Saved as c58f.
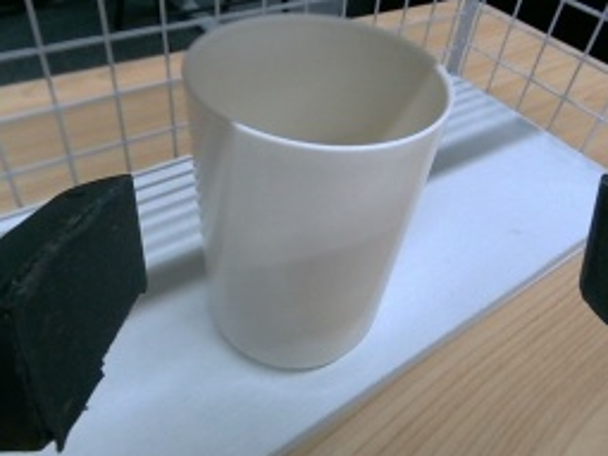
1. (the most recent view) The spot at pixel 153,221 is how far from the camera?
around 23.8 centimetres
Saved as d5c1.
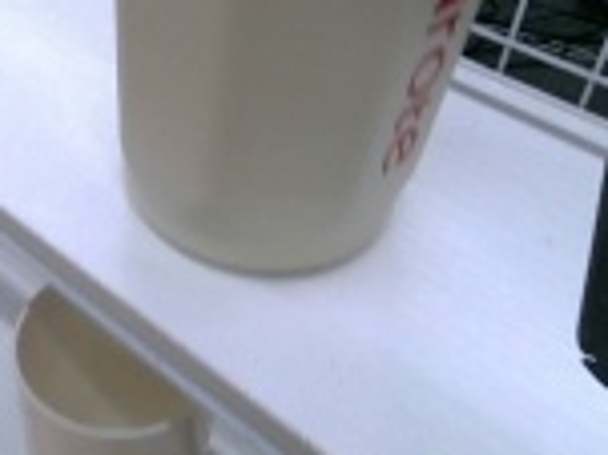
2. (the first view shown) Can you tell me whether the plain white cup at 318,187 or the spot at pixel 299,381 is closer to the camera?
the plain white cup at 318,187
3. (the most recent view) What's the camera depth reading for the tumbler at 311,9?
around 15.4 centimetres
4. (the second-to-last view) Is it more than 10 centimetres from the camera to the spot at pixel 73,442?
yep
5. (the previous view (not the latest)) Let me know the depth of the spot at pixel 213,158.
around 13.0 centimetres
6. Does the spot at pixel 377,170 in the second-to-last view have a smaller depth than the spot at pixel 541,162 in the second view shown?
yep
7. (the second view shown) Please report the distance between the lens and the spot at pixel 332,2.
around 15.3 centimetres
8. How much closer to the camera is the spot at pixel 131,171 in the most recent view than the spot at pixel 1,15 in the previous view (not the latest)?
165.1 centimetres
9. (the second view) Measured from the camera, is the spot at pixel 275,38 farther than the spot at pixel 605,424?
nope
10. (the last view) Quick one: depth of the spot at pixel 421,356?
around 19.9 centimetres
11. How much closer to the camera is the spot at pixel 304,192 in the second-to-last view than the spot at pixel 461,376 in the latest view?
7.4 centimetres
